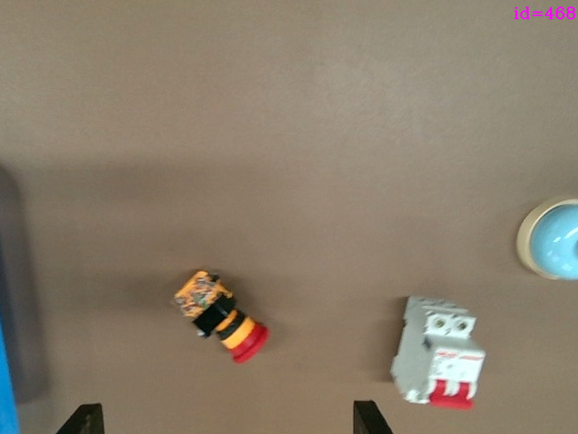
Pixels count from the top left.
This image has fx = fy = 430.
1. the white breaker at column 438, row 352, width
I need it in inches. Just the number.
2.7
